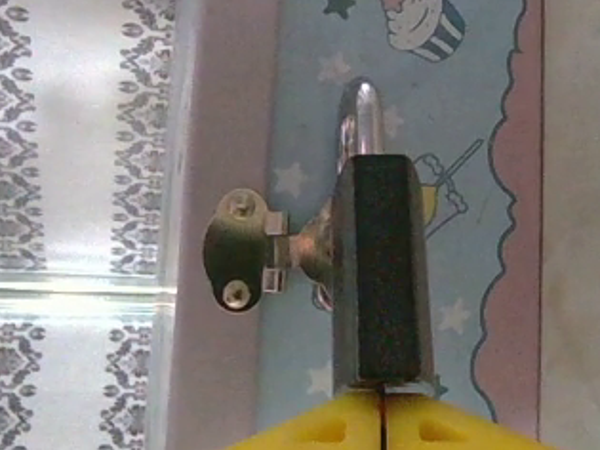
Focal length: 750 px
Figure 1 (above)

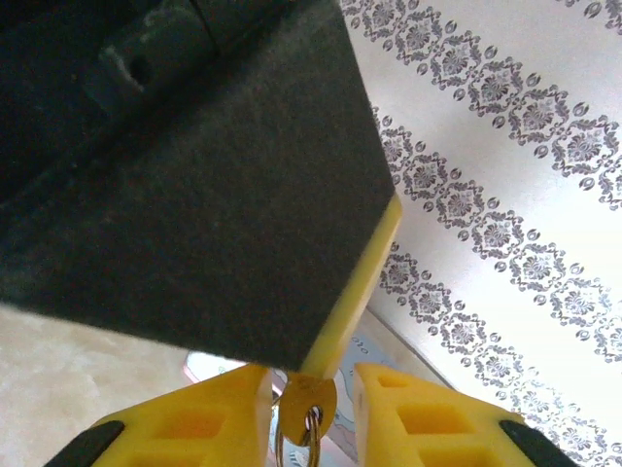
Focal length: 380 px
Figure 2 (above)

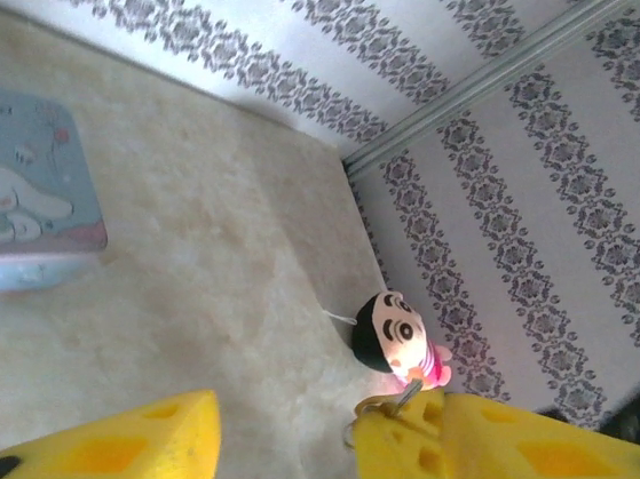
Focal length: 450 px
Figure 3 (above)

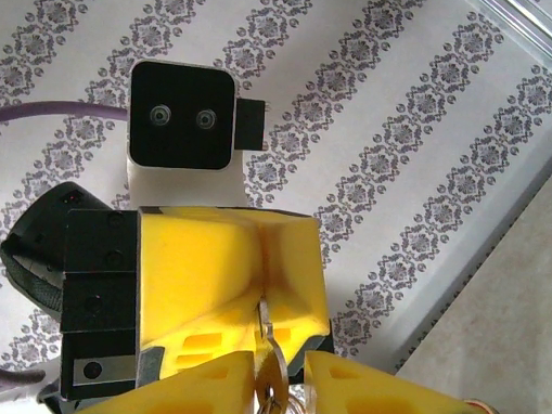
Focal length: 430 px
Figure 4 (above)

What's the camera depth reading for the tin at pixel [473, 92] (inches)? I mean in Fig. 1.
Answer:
6.1
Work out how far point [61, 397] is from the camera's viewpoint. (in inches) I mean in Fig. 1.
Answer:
30.7
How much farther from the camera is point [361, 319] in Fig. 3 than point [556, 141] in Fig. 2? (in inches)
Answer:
7.5
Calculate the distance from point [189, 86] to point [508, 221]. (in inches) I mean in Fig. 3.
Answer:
21.2
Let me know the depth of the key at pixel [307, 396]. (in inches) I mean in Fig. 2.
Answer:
3.3
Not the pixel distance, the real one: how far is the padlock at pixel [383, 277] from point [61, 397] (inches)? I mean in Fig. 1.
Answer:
29.4
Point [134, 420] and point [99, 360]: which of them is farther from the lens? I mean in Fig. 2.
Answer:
point [99, 360]
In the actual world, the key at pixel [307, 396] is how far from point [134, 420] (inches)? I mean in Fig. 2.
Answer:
1.4
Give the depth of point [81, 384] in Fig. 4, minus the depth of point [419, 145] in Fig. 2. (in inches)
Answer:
-14.3
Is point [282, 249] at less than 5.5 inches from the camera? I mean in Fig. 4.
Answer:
Yep.
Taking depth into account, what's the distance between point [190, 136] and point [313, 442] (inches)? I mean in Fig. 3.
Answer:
15.5
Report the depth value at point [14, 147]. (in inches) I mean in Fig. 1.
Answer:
25.4
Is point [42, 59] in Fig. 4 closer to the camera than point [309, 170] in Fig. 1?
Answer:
Nope.
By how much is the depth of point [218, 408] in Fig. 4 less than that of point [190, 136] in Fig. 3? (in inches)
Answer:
19.6
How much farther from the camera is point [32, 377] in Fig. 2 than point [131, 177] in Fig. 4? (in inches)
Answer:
4.4
